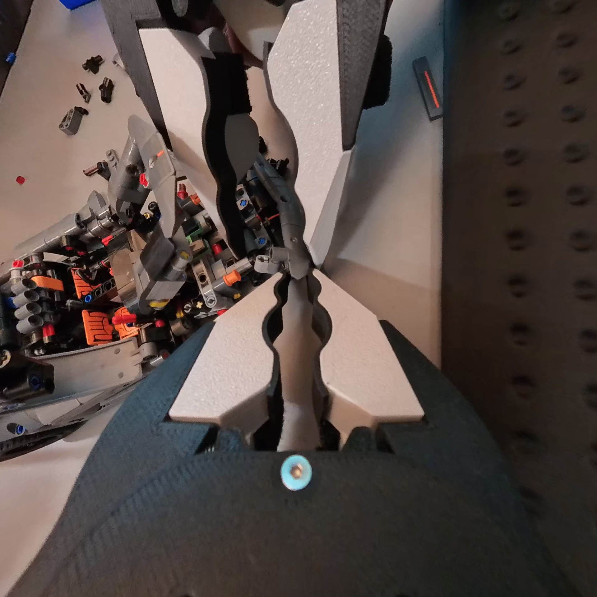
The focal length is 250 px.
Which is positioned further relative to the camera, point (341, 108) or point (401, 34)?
point (401, 34)

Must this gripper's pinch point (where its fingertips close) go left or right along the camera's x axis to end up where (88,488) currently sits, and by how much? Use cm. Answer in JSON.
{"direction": "left", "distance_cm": 4.2}

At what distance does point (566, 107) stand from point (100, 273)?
0.272m

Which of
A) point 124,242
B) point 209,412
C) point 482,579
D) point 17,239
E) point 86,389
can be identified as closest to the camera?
point 482,579

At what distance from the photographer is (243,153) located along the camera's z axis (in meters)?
0.142

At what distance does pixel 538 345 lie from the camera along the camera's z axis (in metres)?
0.106

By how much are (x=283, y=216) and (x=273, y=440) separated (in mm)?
133

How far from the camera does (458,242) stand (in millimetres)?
131

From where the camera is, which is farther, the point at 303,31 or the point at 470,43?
the point at 470,43

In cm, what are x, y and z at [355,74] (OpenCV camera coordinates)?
(1.8, -7.2, 8.1)

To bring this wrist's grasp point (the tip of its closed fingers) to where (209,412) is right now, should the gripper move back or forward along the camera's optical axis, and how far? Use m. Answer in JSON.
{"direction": "back", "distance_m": 0.088}

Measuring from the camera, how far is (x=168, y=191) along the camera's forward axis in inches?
3.86

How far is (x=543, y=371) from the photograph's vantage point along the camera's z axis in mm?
104

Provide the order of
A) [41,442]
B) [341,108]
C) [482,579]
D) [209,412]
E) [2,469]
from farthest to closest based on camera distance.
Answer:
[2,469] → [41,442] → [341,108] → [209,412] → [482,579]

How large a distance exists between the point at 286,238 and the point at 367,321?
0.071 metres

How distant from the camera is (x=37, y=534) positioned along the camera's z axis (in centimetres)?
17.7

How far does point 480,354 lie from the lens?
11.4 centimetres

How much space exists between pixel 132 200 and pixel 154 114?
45mm

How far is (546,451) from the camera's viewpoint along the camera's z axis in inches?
3.89

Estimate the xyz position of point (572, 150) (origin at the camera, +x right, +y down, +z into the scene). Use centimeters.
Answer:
(12.8, -6.9, 11.7)

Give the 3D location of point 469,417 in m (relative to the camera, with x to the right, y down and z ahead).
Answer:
(0.043, 0.030, 0.063)

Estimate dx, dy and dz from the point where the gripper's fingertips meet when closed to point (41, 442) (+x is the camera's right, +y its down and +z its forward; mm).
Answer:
(-177, 115, 21)

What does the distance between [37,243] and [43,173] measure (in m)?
0.162

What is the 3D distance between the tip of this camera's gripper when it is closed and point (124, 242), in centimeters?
10.8

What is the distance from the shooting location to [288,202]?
0.502ft

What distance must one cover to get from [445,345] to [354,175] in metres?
0.120

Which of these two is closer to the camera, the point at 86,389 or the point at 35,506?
the point at 86,389
